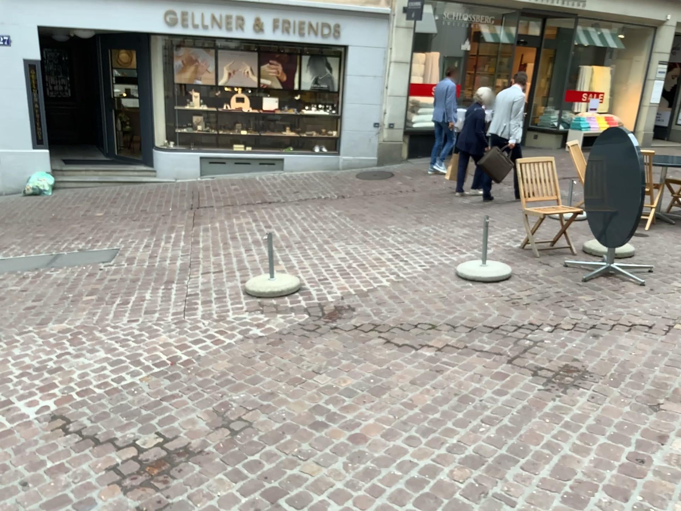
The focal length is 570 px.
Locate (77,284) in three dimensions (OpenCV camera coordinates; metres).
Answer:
(-2.25, 0.25, 4.99)

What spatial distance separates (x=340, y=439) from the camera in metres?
2.61

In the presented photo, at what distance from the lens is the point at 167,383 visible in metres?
3.21

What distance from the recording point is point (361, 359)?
136 inches

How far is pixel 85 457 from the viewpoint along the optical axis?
2549mm

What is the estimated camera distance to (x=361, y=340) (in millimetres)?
3721

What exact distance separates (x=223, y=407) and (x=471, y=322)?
187 cm

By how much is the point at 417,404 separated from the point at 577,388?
87 cm

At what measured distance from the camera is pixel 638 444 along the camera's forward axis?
2521 mm

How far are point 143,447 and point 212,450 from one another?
1.07 ft

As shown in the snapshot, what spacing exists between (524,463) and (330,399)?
3.32ft

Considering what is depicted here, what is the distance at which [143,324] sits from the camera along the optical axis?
13.4ft

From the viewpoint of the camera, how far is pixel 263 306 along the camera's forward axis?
441 cm

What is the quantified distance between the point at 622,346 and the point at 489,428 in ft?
4.56

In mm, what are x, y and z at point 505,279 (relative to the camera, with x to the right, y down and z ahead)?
(1442, 200, 4832)

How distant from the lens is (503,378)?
3154 mm

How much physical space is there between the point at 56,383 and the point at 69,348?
51 centimetres

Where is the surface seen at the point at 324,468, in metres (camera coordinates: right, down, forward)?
(-0.04, 0.89, 2.39)
